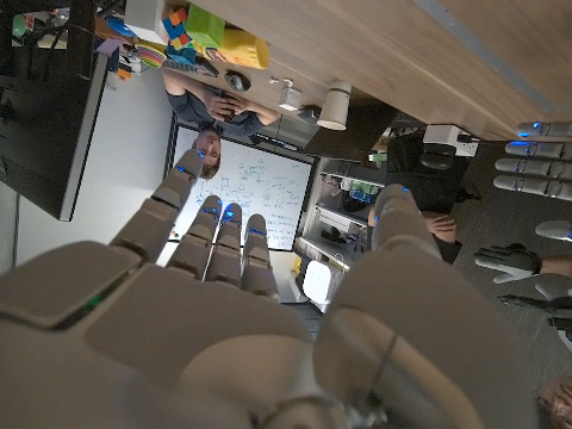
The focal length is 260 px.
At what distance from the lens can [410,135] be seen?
1.592 metres

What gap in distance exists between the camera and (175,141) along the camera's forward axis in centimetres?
178.2

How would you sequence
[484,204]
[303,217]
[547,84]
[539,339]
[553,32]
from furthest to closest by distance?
[303,217] > [484,204] > [539,339] > [547,84] > [553,32]

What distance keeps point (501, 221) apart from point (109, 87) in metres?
2.751

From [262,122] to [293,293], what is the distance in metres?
1.881

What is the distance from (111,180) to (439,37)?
7.138ft

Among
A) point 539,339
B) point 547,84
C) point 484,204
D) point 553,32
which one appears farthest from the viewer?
point 484,204

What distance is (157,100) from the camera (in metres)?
1.996

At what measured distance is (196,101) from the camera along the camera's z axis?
145.0 cm

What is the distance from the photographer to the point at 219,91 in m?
1.228

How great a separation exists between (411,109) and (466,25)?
1.122 ft

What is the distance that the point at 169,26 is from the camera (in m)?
0.565

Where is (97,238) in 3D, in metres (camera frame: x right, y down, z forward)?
(-1.441, 0.173, 1.944)

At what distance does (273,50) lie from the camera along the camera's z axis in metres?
0.668

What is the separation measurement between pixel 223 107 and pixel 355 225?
146.2 centimetres

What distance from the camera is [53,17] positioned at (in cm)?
67.9

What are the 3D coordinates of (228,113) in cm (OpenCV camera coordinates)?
(-27.9, -44.3, 126.0)

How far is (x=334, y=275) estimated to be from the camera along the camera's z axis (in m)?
2.083

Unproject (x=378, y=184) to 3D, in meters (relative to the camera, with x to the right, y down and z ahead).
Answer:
(0.690, -0.209, 2.027)

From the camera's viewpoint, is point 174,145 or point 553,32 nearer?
point 553,32

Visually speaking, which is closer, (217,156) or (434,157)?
(434,157)

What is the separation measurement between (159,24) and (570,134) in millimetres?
702
